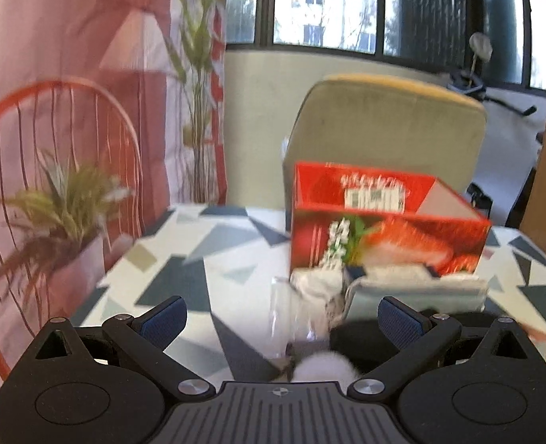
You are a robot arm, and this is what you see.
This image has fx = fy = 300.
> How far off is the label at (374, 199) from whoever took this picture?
59.0 cm
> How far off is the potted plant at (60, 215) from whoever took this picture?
33.4 cm
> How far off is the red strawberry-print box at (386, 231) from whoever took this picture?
38.0 cm
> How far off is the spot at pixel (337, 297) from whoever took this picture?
38.2 cm
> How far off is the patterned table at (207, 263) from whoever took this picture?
47.9 cm
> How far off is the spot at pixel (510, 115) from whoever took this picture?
117.1 cm
